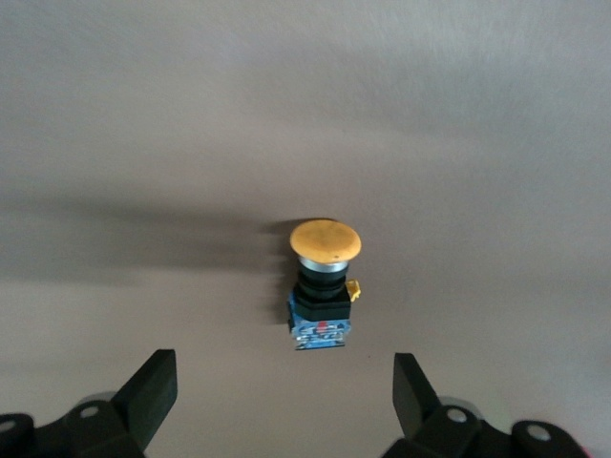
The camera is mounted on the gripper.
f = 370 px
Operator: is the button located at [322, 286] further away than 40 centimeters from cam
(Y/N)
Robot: N
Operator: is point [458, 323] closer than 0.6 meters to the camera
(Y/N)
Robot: Y
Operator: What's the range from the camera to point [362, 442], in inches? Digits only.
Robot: 13.2
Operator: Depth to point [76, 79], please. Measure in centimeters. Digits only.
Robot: 16.7
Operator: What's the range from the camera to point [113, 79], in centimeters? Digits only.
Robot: 16.9
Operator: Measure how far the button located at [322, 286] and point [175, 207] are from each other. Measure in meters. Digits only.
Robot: 0.092
